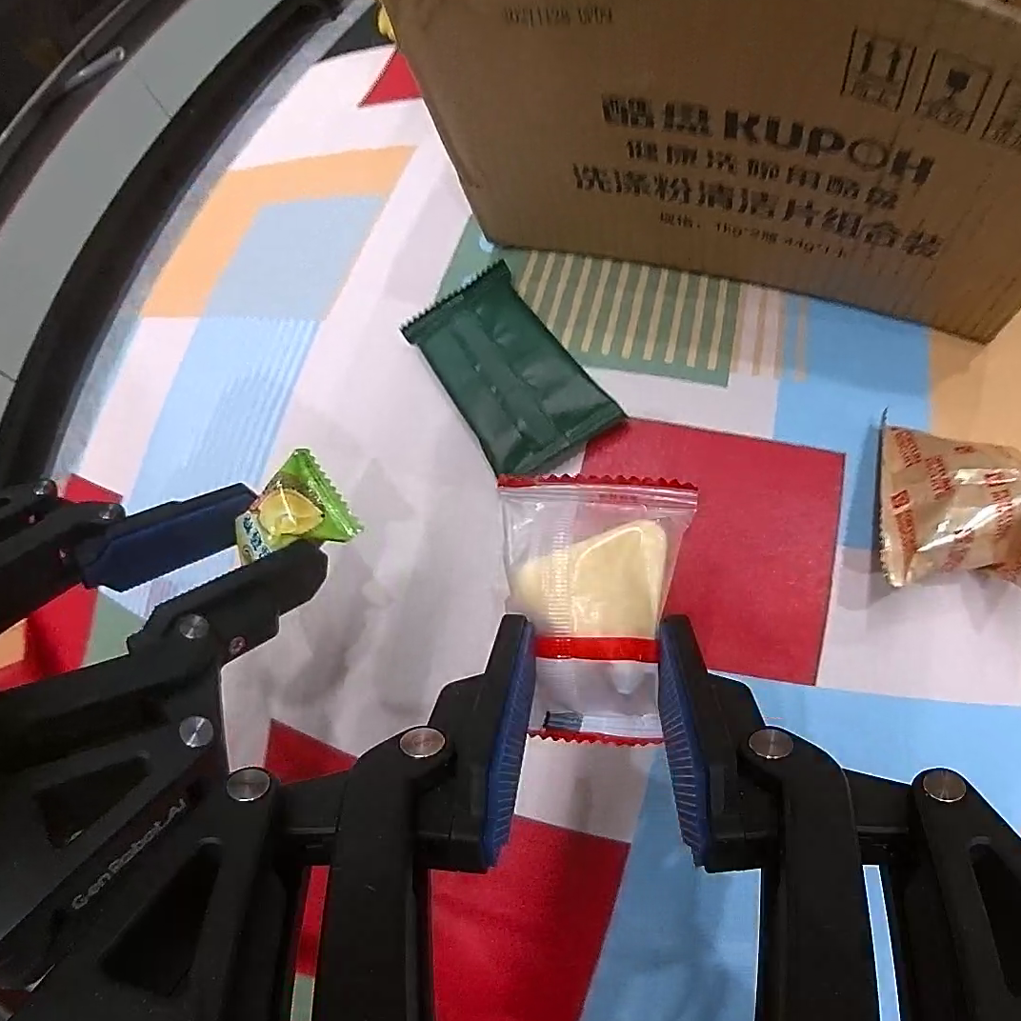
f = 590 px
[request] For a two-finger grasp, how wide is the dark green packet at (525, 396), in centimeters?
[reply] approximately 4.7 cm
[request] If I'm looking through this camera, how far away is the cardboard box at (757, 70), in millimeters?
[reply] approximately 129 mm
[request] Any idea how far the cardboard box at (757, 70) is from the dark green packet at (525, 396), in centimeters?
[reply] approximately 14.3 cm
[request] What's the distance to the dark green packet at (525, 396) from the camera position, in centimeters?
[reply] approximately 22.3 cm
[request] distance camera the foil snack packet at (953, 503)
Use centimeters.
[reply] approximately 16.5 cm
